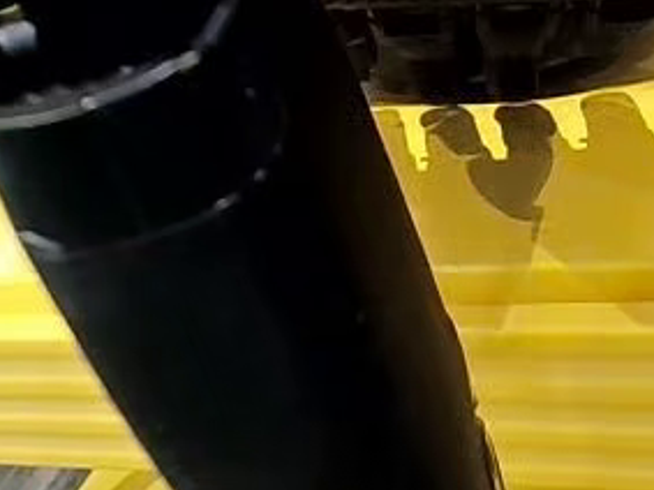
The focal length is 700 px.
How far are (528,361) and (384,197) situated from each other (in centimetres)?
6.0

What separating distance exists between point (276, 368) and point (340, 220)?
1.4 centimetres

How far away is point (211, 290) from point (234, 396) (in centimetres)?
1.1

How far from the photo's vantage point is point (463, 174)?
0.450 ft

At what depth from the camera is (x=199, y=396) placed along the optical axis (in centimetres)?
6.3

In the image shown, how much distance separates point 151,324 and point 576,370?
76mm

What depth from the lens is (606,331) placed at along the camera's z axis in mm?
107

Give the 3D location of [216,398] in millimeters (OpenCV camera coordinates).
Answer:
(-9, 13, 63)

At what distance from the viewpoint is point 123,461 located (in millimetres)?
153

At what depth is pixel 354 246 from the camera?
0.061 metres

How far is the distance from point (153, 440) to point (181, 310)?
17mm

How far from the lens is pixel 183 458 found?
0.225 ft

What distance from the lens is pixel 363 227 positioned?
62 mm

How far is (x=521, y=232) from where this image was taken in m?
0.120

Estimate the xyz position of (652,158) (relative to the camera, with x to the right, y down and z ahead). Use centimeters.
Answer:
(6.3, -1.7, 12.8)

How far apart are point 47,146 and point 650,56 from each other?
0.498 ft

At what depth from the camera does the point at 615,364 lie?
10.8 cm

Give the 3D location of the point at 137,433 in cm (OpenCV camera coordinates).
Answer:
(-1.7, 1.8, 7.0)
